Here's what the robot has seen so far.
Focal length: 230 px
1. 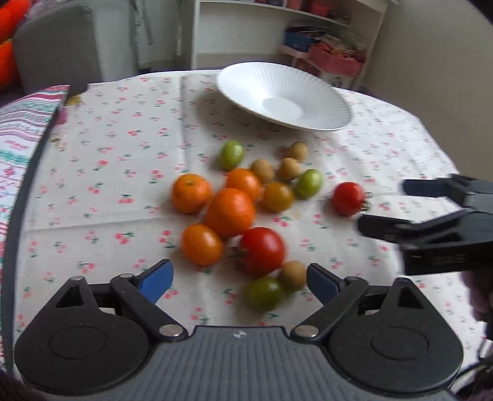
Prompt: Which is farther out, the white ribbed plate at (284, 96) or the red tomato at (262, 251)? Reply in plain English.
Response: The white ribbed plate is the farther one.

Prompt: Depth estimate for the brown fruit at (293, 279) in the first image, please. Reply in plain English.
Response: Estimated at 17.2 cm.

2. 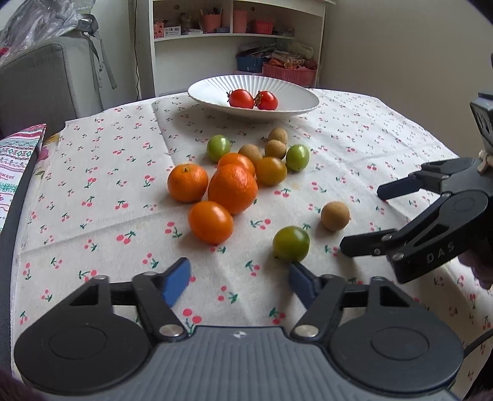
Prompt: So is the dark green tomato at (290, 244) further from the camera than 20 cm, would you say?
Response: No

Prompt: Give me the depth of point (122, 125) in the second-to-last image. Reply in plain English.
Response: Roughly 27.6 cm.

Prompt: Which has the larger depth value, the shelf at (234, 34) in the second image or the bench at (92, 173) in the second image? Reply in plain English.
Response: That would be the shelf.

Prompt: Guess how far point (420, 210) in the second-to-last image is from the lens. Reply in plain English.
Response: It's roughly 26.8 cm from the lens.

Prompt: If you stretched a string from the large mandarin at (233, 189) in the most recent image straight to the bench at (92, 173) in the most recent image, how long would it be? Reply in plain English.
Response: Roughly 18.7 cm in a straight line.

